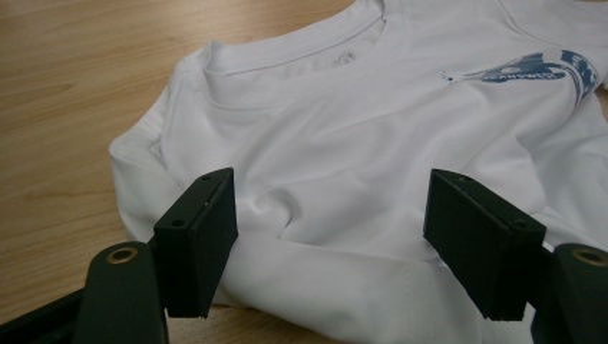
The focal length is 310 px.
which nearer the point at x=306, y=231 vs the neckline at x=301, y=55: the point at x=306, y=231
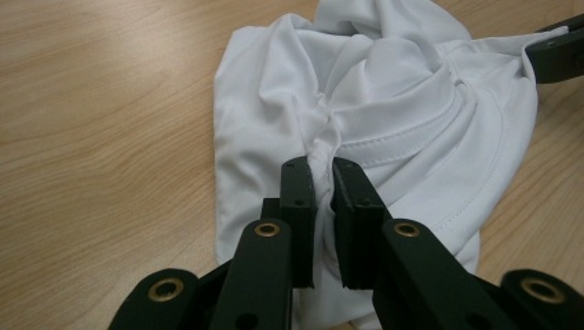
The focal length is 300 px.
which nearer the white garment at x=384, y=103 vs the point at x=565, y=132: the white garment at x=384, y=103
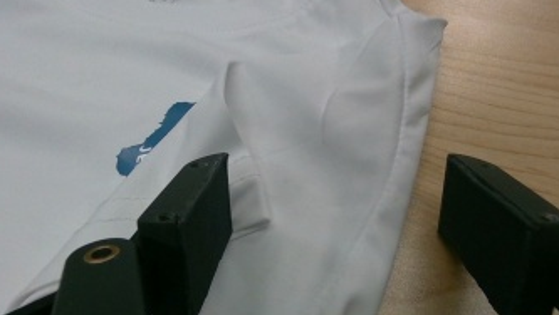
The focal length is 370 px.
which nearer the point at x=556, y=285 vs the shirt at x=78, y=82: the point at x=556, y=285
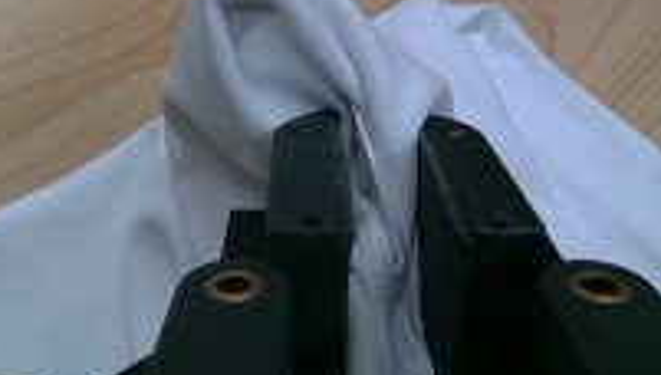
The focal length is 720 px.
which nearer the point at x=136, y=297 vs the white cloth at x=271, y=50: the white cloth at x=271, y=50
